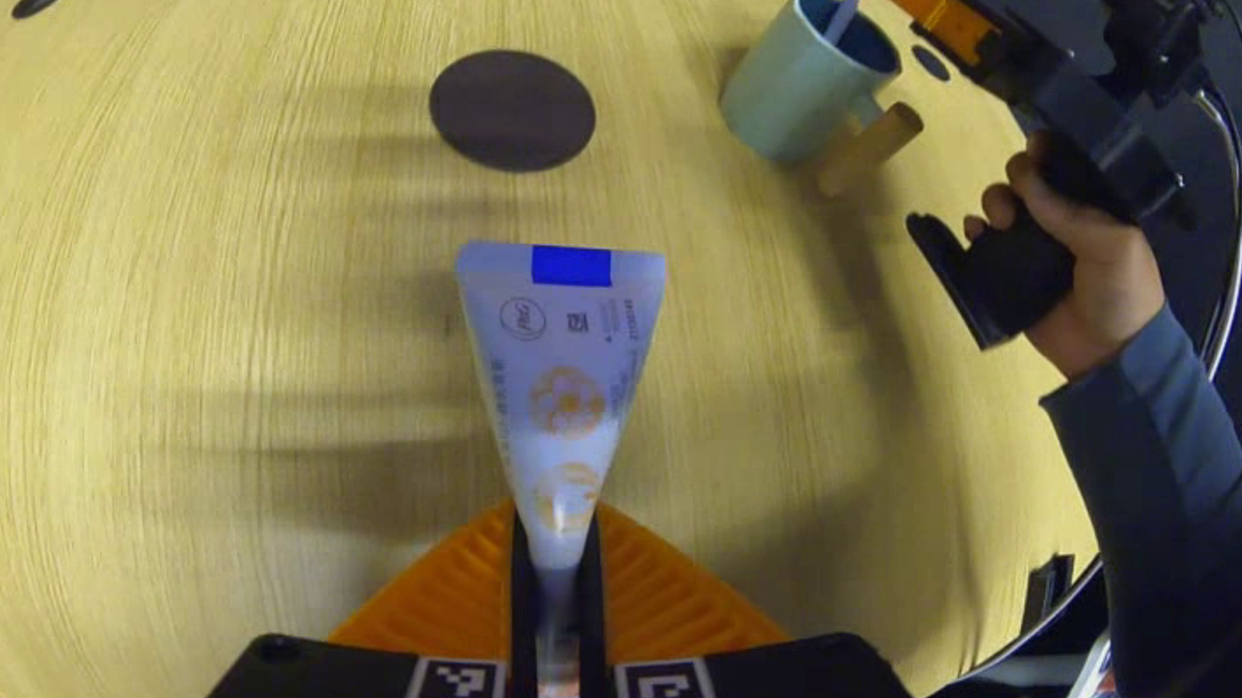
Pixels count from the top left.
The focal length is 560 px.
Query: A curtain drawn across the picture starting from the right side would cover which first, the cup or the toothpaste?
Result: the cup
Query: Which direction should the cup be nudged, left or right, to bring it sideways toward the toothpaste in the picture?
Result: left
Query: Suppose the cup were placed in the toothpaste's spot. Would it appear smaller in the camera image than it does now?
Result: no
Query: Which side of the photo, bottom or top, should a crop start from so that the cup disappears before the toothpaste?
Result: top
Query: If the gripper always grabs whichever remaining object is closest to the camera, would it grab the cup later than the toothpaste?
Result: yes
